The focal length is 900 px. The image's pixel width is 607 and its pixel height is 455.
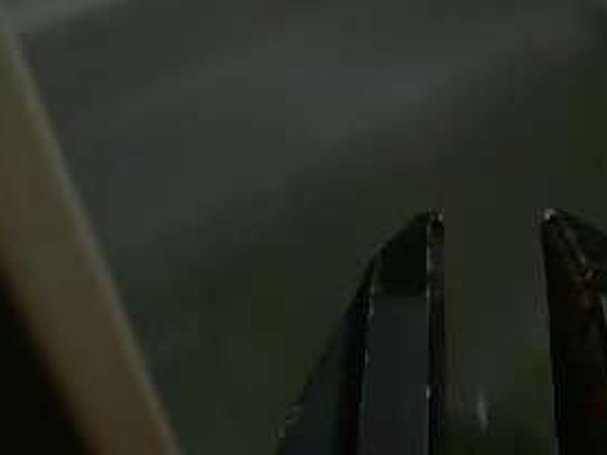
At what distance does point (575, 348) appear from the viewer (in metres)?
0.085

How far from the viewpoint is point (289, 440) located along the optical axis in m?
0.079

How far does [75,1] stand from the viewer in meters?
0.254

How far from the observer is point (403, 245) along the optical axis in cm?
9.8

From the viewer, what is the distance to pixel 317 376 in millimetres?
84

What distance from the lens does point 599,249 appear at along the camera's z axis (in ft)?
0.293
